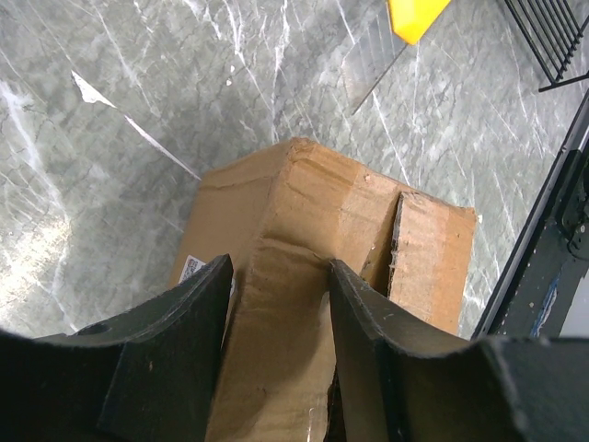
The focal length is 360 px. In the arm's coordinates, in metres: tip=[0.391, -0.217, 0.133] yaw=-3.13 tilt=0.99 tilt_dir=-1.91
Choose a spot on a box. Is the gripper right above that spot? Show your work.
Box: pixel (295, 206)
Where the gripper would land: (278, 266)
Error right in the image ≈ -0.001 m
Error up in the image ≈ 0.023 m
Image right, in the arm's axes = (cos(yaw), sin(yaw)) = (cos(-3.13), sin(-3.13)) = (-1.000, -0.012)
Image up, in the arm's axes = (-sin(yaw), cos(yaw)) = (0.012, -1.000)
Move = error right × image right + error up × image up = -0.001 × (-1.000, -0.012) + 0.023 × (0.012, -1.000) = (0.001, -0.023) m
Target = tip + move = (0.391, -0.217) + (0.001, -0.023) = (0.392, -0.240) m
Length of the move = √(0.001² + (-0.023)²) = 0.023 m
Lined up (within 0.02 m)? 0.023 ≥ 0.02, so no
